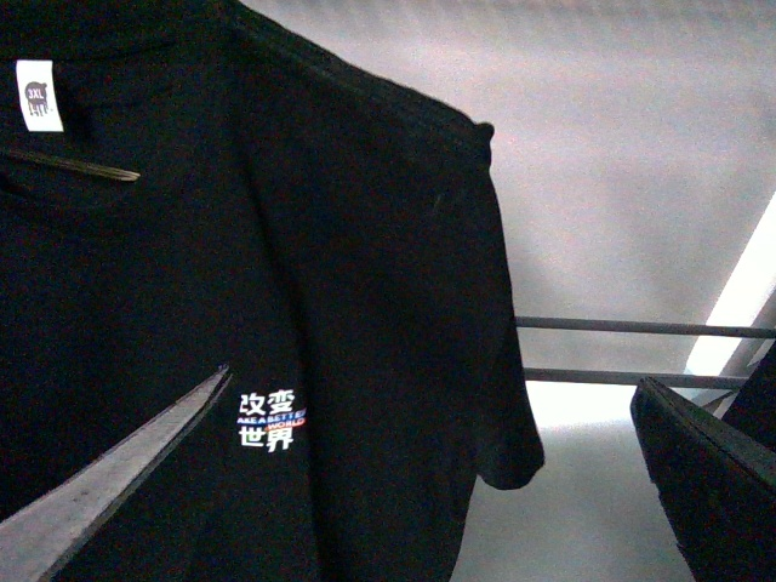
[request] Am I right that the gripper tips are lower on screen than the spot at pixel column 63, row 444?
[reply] No.
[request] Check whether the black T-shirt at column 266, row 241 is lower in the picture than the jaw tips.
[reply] No.
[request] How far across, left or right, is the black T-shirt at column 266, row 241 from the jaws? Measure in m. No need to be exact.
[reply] Probably 0.07 meters left.
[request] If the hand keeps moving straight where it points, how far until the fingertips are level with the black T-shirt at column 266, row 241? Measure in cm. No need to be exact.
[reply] About 13 centimeters, forward only.
